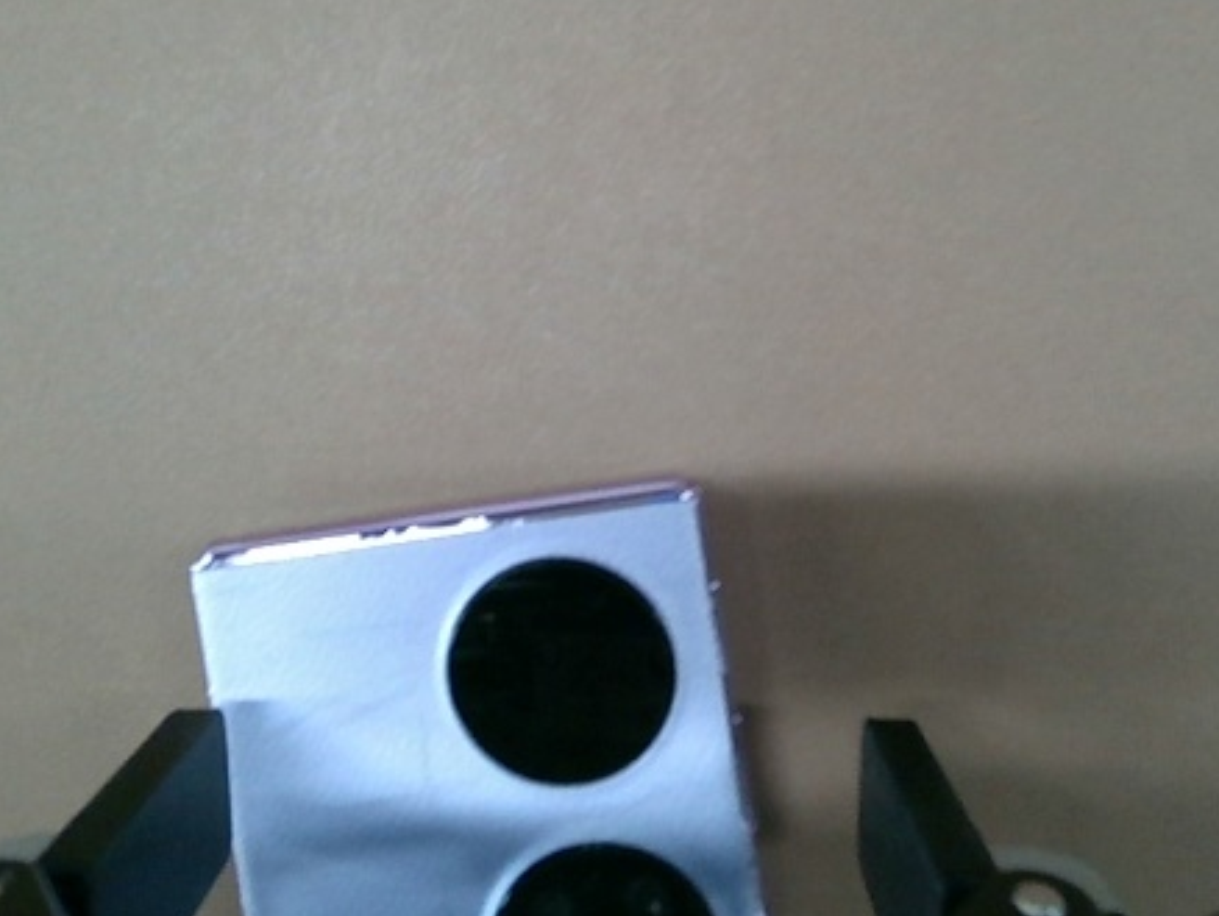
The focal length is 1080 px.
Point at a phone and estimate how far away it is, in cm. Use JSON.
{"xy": [485, 764], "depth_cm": 14.7}
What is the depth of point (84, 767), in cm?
17.3
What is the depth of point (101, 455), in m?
0.174
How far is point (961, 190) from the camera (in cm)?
16.5
